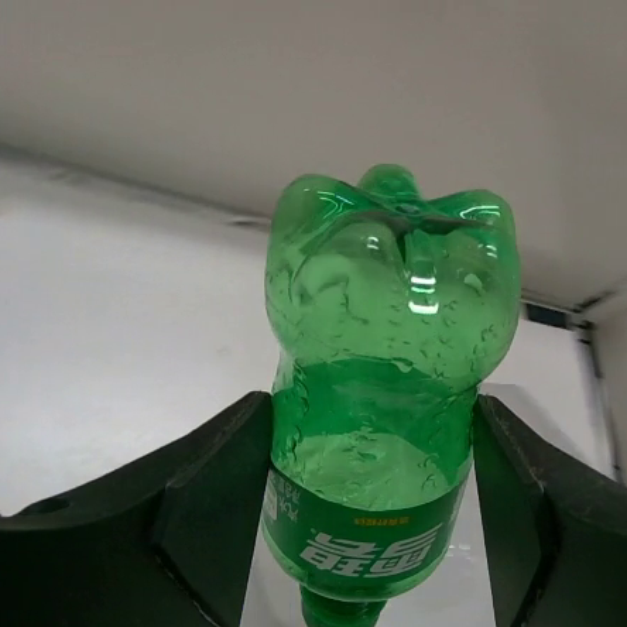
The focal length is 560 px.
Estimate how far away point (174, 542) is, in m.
0.081
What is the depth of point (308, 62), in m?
0.501
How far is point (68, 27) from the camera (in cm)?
45.6
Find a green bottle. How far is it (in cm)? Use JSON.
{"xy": [391, 285], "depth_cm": 11.0}
